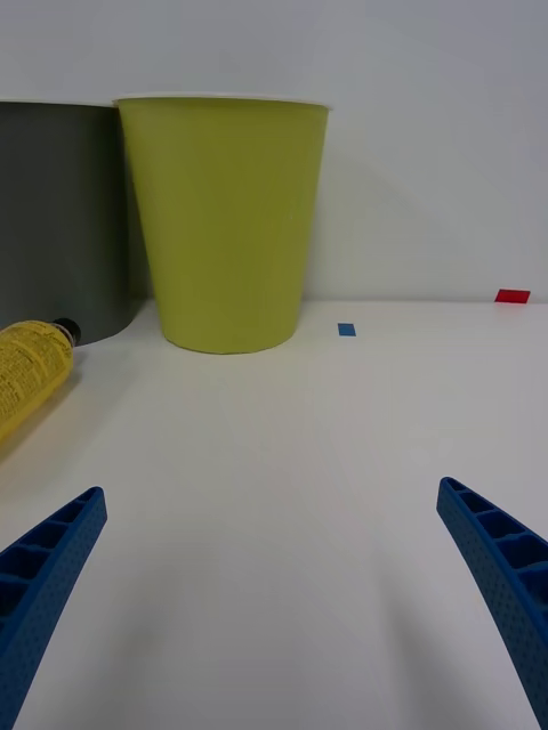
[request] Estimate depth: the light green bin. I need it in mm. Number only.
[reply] 386
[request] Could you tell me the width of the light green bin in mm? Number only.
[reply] 163
